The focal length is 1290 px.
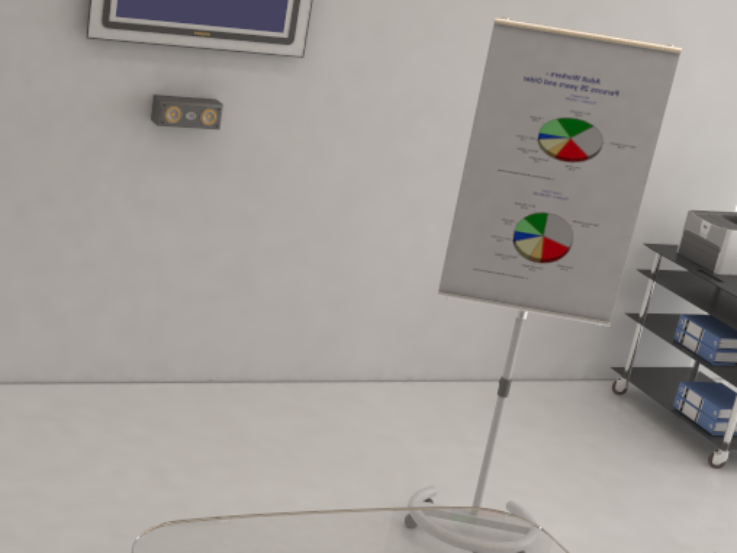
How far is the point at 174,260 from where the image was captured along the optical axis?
609cm

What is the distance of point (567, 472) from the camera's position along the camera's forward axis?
6153 mm

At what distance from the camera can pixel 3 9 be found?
537 cm

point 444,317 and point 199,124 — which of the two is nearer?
point 199,124

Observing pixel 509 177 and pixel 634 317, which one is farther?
pixel 634 317

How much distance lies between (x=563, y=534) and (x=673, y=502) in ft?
2.50

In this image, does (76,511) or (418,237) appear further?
(418,237)

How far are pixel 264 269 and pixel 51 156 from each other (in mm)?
1211

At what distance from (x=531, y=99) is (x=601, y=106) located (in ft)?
0.82

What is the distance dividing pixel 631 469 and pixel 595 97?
2.25 metres

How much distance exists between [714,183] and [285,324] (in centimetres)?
253

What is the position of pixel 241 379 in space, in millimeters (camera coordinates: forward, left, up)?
(6463, 641, -521)

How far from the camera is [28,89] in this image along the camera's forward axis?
5521 mm

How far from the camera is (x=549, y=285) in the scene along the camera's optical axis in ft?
16.4

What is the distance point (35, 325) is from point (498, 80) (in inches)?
98.8

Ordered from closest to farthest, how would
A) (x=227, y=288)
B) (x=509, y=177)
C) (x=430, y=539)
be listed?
(x=430, y=539) → (x=509, y=177) → (x=227, y=288)

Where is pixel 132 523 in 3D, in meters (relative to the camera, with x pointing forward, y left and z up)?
(4.97, 0.93, -0.97)

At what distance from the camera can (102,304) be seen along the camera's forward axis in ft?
19.7

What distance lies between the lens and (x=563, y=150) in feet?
15.9

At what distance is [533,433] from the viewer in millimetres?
6519

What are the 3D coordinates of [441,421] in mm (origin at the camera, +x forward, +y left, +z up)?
(6449, -362, -724)

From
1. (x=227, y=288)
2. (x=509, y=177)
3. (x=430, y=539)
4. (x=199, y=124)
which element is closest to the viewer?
(x=430, y=539)

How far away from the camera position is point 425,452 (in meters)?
6.08
